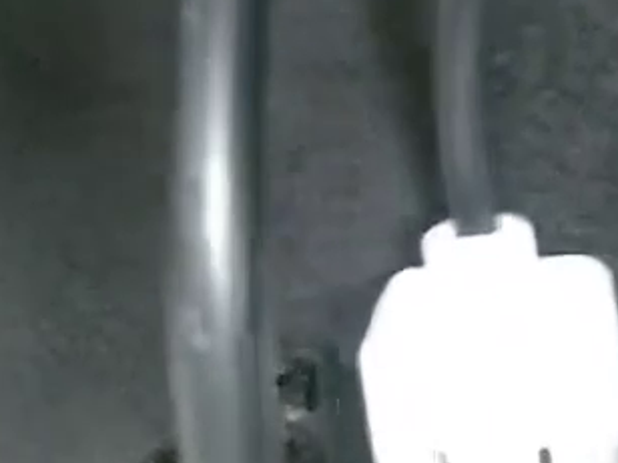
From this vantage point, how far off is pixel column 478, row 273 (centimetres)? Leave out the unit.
9.9
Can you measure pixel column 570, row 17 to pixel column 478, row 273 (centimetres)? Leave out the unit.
2.9
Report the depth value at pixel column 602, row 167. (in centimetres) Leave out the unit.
10.3
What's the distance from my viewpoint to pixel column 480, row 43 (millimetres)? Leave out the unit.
99
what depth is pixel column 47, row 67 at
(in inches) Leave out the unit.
4.5
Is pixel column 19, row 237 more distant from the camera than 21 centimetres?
nope
